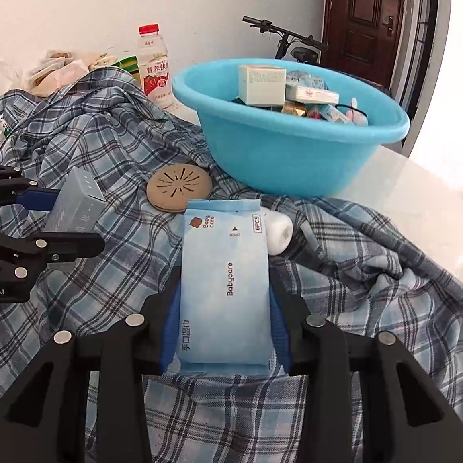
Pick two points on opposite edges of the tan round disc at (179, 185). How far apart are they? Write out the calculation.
Real span ≈ 8.1 cm
Edge pixels: (150, 202), (205, 170)
Span in pixels = √((205 − 150)² + (202 − 170)²) = 64 px
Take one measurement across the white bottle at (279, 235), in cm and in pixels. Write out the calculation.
Real span ≈ 3.6 cm
Edge pixels: (275, 211), (282, 251)
Span in pixels = √((282 − 275)² + (251 − 211)²) = 41 px
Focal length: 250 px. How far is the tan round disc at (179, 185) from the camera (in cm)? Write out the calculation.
Distance from the camera = focal length × real span ÷ span in pixels = 250 × 8.1 ÷ 64 = 31.6 cm
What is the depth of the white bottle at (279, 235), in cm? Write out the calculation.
Distance from the camera = focal length × real span ÷ span in pixels = 250 × 3.6 ÷ 41 = 22.0 cm
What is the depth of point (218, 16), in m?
1.095
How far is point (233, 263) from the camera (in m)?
0.107
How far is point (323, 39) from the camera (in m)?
2.976
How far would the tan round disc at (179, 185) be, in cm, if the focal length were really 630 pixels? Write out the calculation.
Distance from the camera = focal length × real span ÷ span in pixels = 630 × 8.1 ÷ 64 = 79.7 cm
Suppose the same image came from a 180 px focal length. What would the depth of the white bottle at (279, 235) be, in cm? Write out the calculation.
Distance from the camera = focal length × real span ÷ span in pixels = 180 × 3.6 ÷ 41 = 15.8 cm
